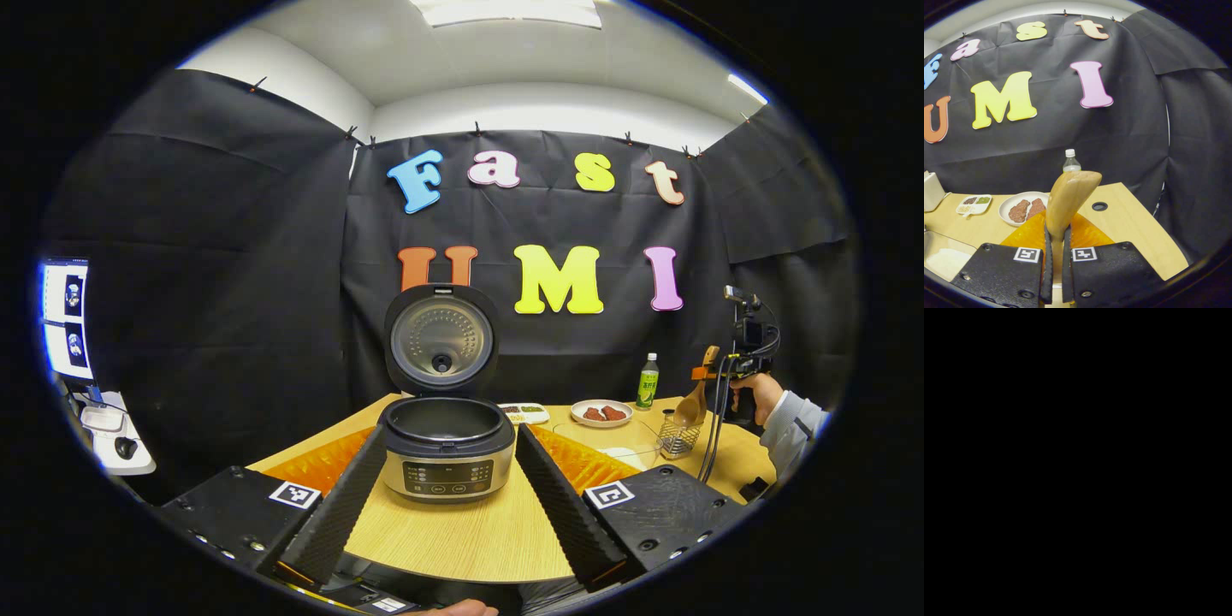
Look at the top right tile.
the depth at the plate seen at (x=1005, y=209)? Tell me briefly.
The range from the camera to the plate seen at (x=1005, y=209) is 0.388 meters.
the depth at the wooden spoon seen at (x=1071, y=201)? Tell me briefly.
The range from the camera to the wooden spoon seen at (x=1071, y=201) is 0.085 meters.
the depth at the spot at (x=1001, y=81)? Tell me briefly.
The range from the camera to the spot at (x=1001, y=81) is 0.510 meters.
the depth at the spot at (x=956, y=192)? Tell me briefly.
The range from the camera to the spot at (x=956, y=192) is 0.533 meters.
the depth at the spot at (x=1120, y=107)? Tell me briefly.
The range from the camera to the spot at (x=1120, y=107) is 0.620 meters.
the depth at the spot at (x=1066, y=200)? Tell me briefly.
The range from the camera to the spot at (x=1066, y=200) is 0.085 meters.
